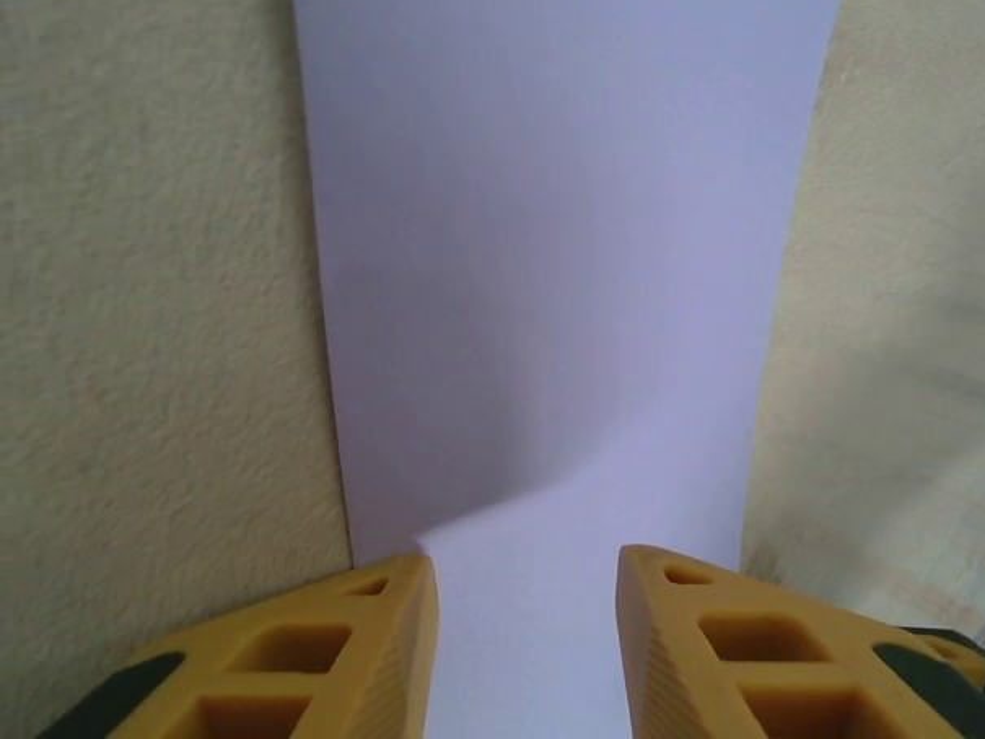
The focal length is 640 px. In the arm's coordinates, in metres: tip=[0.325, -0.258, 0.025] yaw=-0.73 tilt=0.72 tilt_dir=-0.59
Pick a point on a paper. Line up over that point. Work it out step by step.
Paper: pixel (555, 144)
Spot straight below the gripper: (483, 547)
Gap right in the picture ~ 0.012 m
Gap up in the picture ~ 0.060 m
Picture right, in the arm's axes = (cos(yaw), sin(yaw)) = (cos(-0.73), sin(-0.73)) = (0.745, -0.667)
Picture up, in the arm's axes = (-sin(yaw), cos(yaw)) = (0.667, 0.745)
Move = gap right * picture right + gap up * picture up = 0.012 * (0.745, -0.667) + 0.060 * (0.667, 0.745) = (0.049, 0.037) m
New position = tip + move = (0.325, -0.258) + (0.049, 0.037) = (0.374, -0.221) m
Length of the move = sqrt(0.049**2 + 0.037**2) = 0.061 m
Already lined up (within 0.02 m)? 0.061 >= 0.02, so no
